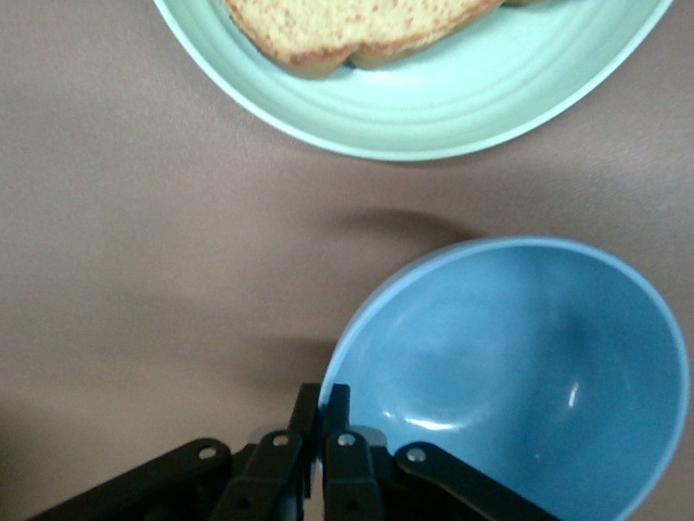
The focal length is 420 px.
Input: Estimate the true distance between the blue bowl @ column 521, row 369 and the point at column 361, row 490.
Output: approx 4.8 in
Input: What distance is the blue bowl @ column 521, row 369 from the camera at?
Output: Maybe 7.4 in.
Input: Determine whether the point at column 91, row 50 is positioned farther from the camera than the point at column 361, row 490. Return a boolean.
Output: True
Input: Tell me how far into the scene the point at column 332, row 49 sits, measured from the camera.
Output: Its depth is about 6.0 in.
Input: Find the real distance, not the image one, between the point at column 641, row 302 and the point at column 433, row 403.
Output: It's about 3.7 in.
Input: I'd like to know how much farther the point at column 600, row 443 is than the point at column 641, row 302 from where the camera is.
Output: 1.0 in behind.
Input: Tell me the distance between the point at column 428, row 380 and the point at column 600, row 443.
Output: Around 2.8 in, point to point.
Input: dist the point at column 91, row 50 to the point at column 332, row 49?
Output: My estimate is 4.2 in.
